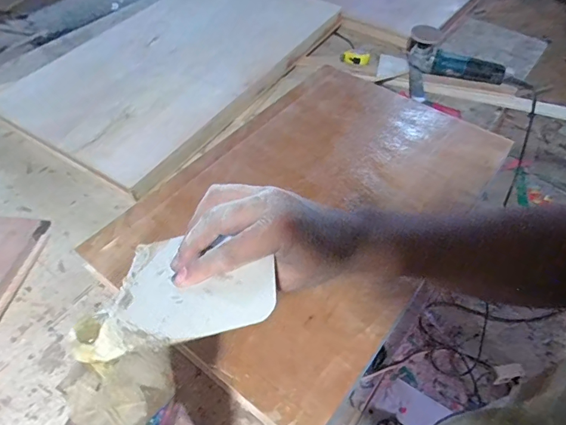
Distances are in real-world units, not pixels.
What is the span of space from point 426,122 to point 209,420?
28.34 inches

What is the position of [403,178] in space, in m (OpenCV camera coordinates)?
(0.246, -0.070, 0.860)

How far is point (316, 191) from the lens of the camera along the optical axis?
32.49 inches

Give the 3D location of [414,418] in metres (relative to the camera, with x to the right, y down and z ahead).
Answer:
(0.402, 0.630, 1.294)

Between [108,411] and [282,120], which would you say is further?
[282,120]

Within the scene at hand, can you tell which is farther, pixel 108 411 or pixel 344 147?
pixel 344 147

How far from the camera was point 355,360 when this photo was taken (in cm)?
59.6

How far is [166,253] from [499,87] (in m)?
0.982

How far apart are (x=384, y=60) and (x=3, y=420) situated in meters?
1.106

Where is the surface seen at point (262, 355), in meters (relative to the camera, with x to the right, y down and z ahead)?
(-0.029, 0.204, 0.611)

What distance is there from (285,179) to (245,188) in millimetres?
487

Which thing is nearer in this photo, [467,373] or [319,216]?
[319,216]

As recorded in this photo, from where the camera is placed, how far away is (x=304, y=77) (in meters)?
1.132

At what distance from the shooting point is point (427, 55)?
3.476 ft

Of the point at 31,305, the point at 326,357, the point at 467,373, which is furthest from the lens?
the point at 467,373

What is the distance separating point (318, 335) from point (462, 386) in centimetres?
98.0

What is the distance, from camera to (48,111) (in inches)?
41.03

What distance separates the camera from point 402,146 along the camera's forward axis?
89.2 centimetres

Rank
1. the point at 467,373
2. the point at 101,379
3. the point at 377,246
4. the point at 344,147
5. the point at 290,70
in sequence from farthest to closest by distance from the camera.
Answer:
the point at 467,373, the point at 290,70, the point at 344,147, the point at 377,246, the point at 101,379

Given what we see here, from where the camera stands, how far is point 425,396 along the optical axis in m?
1.335

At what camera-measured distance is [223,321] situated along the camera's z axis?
11.26 inches

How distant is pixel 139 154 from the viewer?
36.58 inches

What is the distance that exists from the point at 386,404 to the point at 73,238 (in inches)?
40.76
